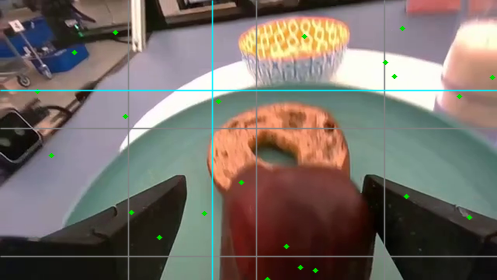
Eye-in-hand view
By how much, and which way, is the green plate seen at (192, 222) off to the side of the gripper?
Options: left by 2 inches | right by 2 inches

left by 2 inches

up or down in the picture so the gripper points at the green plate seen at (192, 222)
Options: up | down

down

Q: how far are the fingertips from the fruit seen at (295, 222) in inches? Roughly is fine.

1 inch

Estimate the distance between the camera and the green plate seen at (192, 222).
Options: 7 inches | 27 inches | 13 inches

7 inches

